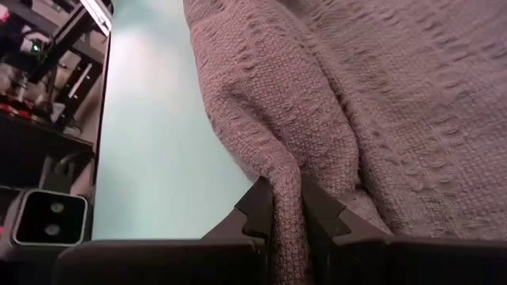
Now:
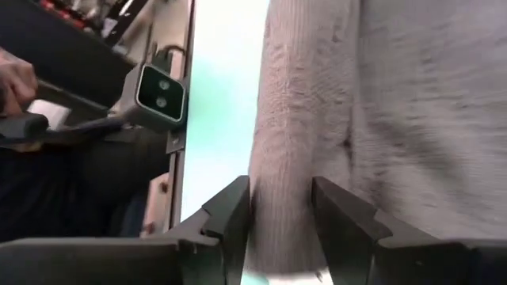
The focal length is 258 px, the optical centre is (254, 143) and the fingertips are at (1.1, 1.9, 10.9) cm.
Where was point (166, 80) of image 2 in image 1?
[60, 201]
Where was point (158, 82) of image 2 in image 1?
[50, 206]
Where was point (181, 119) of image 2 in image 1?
[81, 242]
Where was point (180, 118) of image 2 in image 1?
[80, 239]
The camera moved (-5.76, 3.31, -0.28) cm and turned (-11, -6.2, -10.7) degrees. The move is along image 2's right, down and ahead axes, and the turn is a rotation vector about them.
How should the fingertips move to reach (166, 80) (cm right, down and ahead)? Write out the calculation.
Same point in image 1: (60, 201)
Lens distortion: small
Without the rotation = (60, 201) rotated by (11, 6.2, 10.7) degrees = (100, 117)
Shift in x = 100 - 166 = -66 px
Pixels from centre = 100 - 254 = -154 px
Depth = (focal length * move right - pixels from centre * move ahead) / shift = (258 * (-5.76) - (-154) * (-0.28)) / (-66) = (-1486.08 - 43.12) / (-66) = -1529.2 / (-66) = 23.2 cm
Right of the camera = (x - centre x) * depth / focal length = (166 - 254) * 23.2 / 258 = -7.9 cm
Down from the camera = (y - centre y) * depth / focal length = (80 - 143) * 23.2 / 258 = -5.7 cm
Offset = (right, down, depth) - fingertips = (-7.9, -5.7, 23.2) - (1.1, 1.9, 10.9) = (-9.0, -7.6, 12.3) cm
Between the fingers? no
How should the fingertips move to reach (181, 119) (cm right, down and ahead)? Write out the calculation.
Same point in image 1: (81, 242)
Lens distortion: small
Without the rotation = (81, 242) rotated by (11, 6.2, 10.7) degrees = (115, 157)
Shift in x = 115 - 181 = -66 px
Pixels from centre = 115 - 254 = -139 px
Depth = (focal length * move right - pixels from centre * move ahead) / shift = (258 * (-5.76) - (-139) * (-0.28)) / (-66) = (-1486.08 - 38.92) / (-66) = -1525 / (-66) = 23.1 cm
Right of the camera = (x - centre x) * depth / focal length = (181 - 254) * 23.1 / 258 = -6.5 cm
Down from the camera = (y - centre y) * depth / focal length = (119 - 143) * 23.1 / 258 = -2.1 cm
Offset = (right, down, depth) - fingertips = (-6.5, -2.1, 23.1) - (1.1, 1.9, 10.9) = (-7.6, -4.0, 12.2) cm
Between the fingers? no
